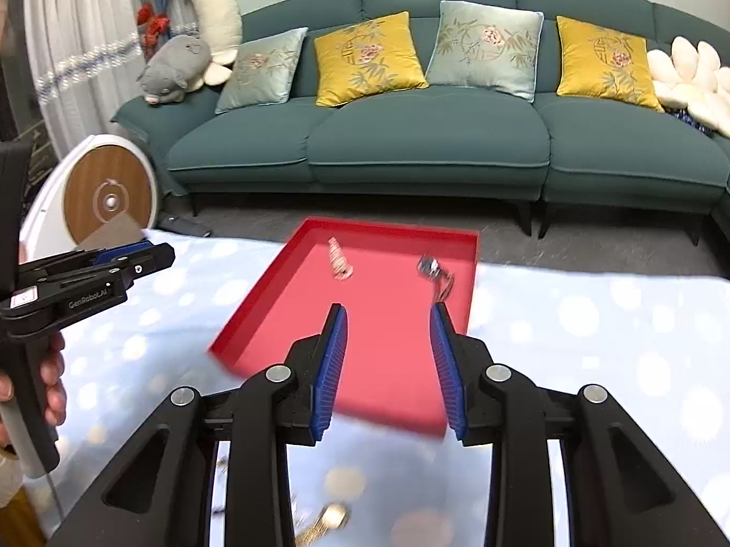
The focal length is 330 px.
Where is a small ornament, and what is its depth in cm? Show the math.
Location: (342, 270)
Opposite edges: (329, 247), (347, 278)
Size in the image = √((347 - 329)² + (278 - 247)²) = 36 px
Physical size ≈ 5.0 cm
Depth = focal length · physical size / size in the image = 330 · 5.0 / 36 = 45.8 cm
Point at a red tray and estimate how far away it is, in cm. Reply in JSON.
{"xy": [389, 383], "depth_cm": 29.3}
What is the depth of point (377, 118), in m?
0.964
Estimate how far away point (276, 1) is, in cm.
142.9
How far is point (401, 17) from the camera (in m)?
1.189
